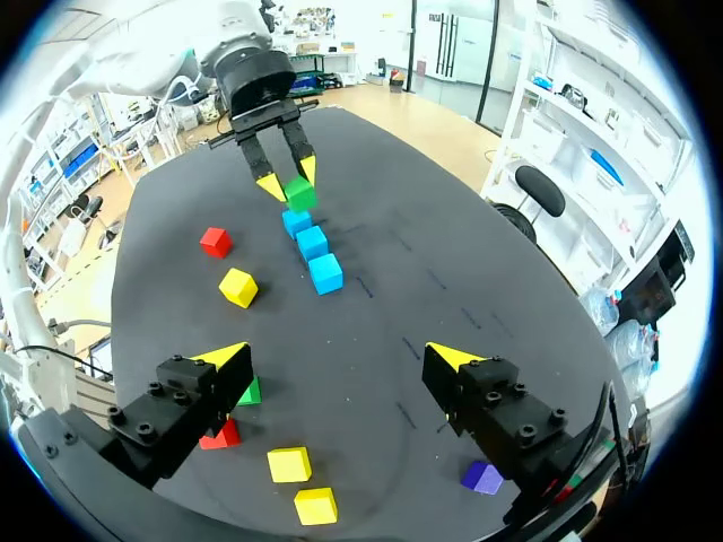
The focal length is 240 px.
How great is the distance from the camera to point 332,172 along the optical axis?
0.420 m

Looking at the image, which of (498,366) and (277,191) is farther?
(277,191)

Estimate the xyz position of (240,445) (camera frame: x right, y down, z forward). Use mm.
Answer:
(-105, 179, 166)

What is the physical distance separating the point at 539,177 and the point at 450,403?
120.6 centimetres

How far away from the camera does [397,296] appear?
0.887 ft

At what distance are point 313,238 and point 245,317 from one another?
0.405 feet

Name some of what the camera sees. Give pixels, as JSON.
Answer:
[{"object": "purple cube", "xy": [487, 477]}, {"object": "green cube", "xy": [247, 392]}, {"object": "red cube", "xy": [220, 436]}]

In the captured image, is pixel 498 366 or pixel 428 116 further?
pixel 428 116

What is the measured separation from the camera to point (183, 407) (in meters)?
0.048

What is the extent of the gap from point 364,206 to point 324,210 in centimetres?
6.1

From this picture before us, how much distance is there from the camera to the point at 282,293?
0.896ft

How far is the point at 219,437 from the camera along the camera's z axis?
146 millimetres

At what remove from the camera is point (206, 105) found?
8.145ft

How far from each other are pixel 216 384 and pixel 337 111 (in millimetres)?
771

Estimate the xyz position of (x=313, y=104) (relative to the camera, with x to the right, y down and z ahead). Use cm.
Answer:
(-3.9, -19.0, 23.8)

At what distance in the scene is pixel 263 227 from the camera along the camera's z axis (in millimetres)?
337

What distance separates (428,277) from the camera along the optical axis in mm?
285
